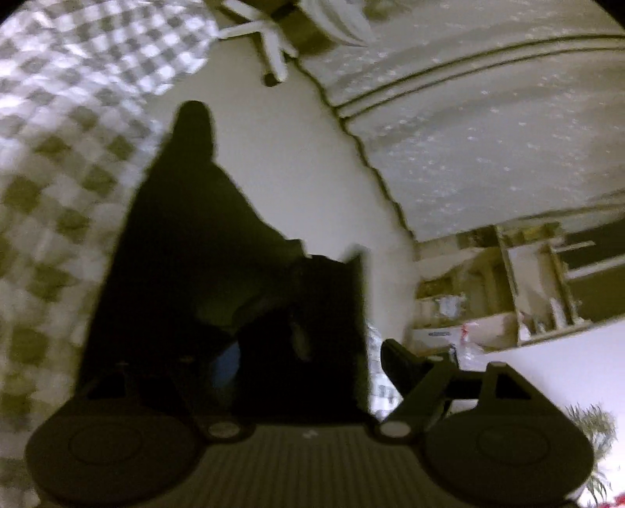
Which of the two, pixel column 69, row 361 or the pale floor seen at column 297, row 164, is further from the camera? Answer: the pale floor seen at column 297, row 164
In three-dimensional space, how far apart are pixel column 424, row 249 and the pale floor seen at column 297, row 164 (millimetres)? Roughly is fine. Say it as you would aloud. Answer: one thousand four hundred sixty-four millimetres
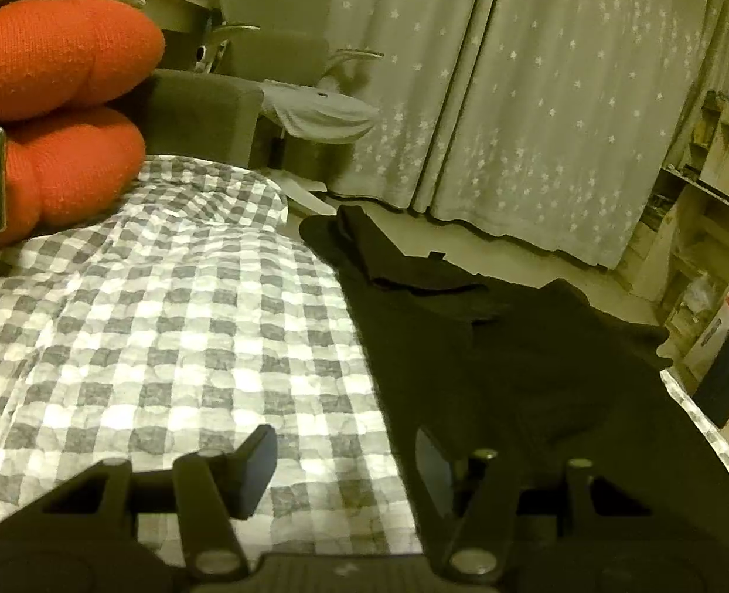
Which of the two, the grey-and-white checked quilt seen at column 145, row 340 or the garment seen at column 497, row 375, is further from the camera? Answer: the garment
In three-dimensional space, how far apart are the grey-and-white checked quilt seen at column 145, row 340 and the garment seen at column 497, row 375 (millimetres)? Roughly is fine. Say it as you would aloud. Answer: two hundred forty-five millimetres
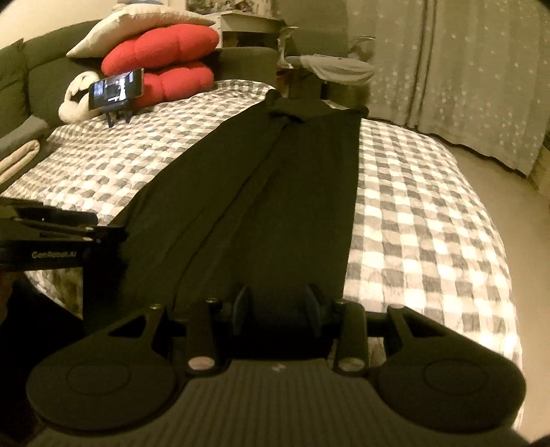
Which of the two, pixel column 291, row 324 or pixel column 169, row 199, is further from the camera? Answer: pixel column 169, row 199
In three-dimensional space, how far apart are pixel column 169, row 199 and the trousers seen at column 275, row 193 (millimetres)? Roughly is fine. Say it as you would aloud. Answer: one hundred four millimetres
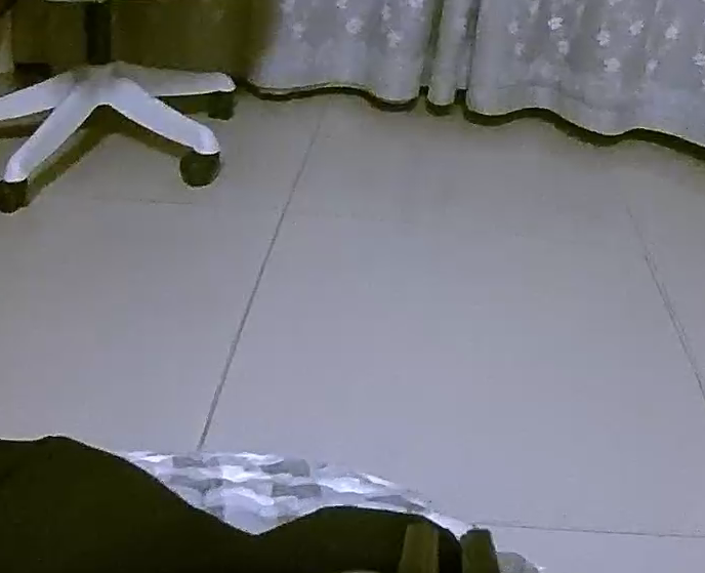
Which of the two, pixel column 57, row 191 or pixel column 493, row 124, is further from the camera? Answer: pixel column 493, row 124
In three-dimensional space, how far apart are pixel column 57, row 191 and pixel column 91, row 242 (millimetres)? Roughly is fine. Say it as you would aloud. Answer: one hundred ninety-four millimetres
